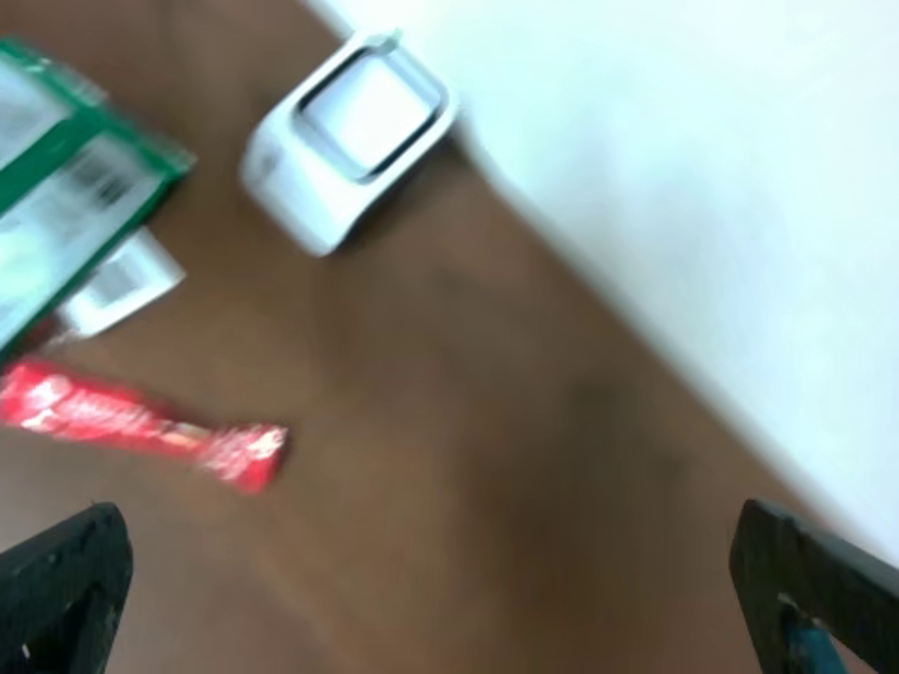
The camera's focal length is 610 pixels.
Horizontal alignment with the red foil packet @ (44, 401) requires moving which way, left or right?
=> Left
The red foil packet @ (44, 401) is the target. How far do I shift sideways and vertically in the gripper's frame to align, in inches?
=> Left: 8.4 inches / down: 4.1 inches
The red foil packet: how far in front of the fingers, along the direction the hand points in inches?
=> About 8.6 inches
